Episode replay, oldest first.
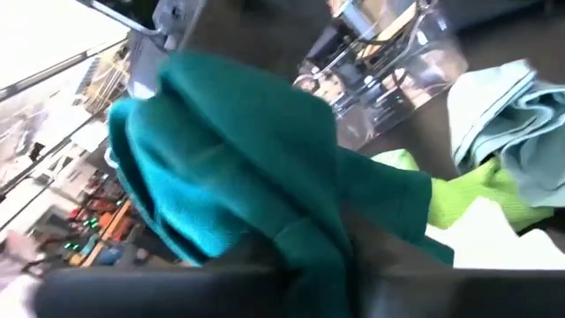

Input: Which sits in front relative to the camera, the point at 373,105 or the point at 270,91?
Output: The point at 270,91.
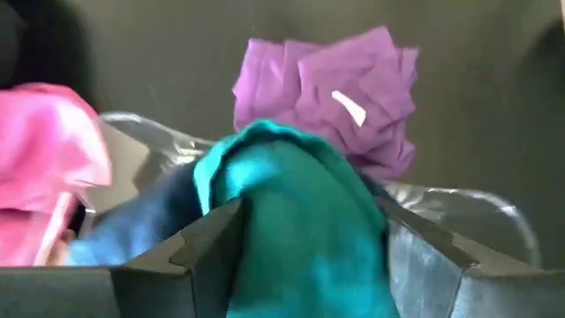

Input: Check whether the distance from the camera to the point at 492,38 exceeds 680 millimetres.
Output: No.
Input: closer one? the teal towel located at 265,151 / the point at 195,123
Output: The teal towel located at 265,151.
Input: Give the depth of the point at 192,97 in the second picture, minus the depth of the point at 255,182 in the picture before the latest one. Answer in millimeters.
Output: 186 millimetres.
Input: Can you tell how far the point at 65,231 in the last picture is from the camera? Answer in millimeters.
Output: 227 millimetres.
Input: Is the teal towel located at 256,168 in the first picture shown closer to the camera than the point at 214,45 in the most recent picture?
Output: Yes.
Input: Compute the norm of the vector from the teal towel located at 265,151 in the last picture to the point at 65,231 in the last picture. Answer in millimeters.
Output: 218 millimetres.
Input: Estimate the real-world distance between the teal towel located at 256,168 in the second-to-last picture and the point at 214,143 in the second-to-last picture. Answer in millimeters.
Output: 15 millimetres.
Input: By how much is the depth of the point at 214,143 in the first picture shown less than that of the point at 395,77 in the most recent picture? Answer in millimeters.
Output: 162 millimetres.
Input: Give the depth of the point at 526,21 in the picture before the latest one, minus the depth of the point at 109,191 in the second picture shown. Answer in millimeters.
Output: 92 millimetres.
